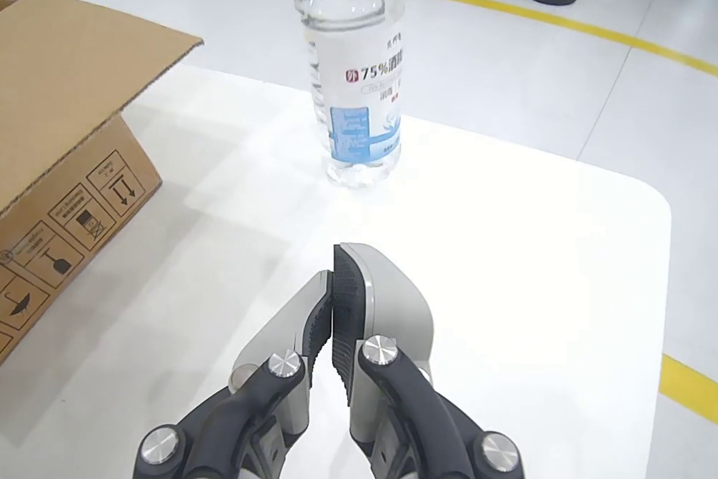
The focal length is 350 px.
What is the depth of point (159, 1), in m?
2.060
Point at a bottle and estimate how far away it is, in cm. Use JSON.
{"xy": [348, 3], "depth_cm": 19.2}
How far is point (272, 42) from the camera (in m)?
1.716
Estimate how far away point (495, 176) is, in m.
0.287
